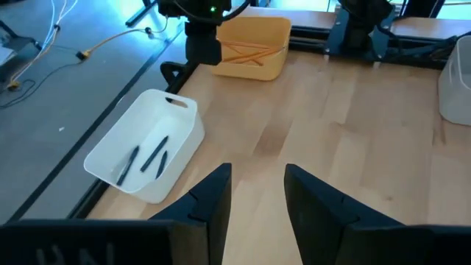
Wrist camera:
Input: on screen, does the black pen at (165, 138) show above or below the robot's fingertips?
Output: Above.
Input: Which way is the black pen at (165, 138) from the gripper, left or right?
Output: Left.
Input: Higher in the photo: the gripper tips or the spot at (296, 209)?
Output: The gripper tips.
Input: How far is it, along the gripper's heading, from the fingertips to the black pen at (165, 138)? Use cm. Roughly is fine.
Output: 37 cm.
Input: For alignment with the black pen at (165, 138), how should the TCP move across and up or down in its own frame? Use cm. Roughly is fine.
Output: Left: 16 cm and down: 12 cm.
